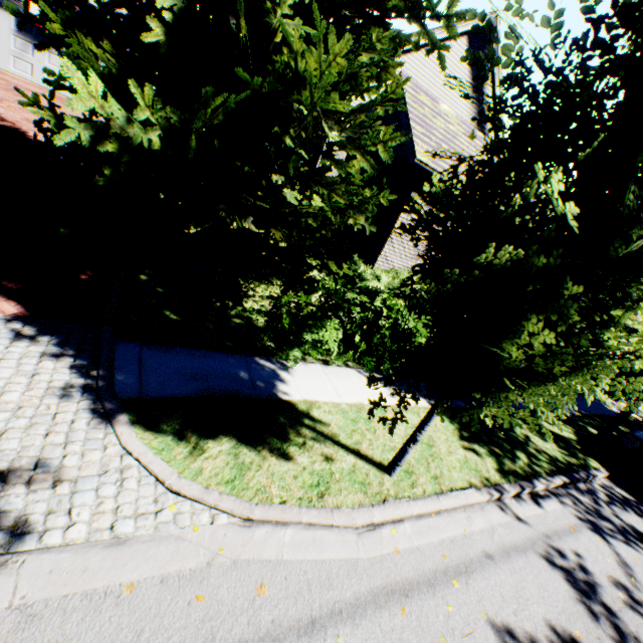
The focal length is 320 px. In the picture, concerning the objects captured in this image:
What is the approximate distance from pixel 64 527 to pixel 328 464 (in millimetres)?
2919

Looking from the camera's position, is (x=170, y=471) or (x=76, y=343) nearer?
(x=170, y=471)

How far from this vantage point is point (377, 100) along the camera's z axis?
5266 millimetres

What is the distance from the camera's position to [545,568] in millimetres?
4695

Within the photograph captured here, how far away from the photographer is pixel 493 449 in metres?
6.77

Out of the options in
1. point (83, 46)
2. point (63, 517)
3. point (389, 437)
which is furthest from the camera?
point (389, 437)

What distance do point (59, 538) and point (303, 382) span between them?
389 cm

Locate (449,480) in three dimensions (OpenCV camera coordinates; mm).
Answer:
(2121, 2637, 5324)

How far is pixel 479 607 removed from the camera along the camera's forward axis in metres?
3.77

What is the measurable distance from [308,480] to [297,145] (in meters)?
4.57

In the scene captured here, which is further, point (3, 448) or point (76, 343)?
point (76, 343)

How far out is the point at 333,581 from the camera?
3332 mm

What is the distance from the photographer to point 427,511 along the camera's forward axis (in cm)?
467

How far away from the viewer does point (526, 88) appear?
3.09m

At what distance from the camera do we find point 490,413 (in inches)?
153

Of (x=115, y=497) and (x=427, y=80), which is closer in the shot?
(x=115, y=497)

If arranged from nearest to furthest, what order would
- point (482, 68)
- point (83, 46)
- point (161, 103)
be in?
1. point (482, 68)
2. point (83, 46)
3. point (161, 103)

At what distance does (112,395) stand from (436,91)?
19.0 meters

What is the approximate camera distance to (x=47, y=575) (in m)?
2.51

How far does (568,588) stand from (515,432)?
148 inches

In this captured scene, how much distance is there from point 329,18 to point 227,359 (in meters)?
5.84

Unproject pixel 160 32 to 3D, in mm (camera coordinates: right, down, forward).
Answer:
(-2014, -3608, 4016)

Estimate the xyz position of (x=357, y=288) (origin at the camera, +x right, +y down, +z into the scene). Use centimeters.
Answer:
(114, -104, 1024)
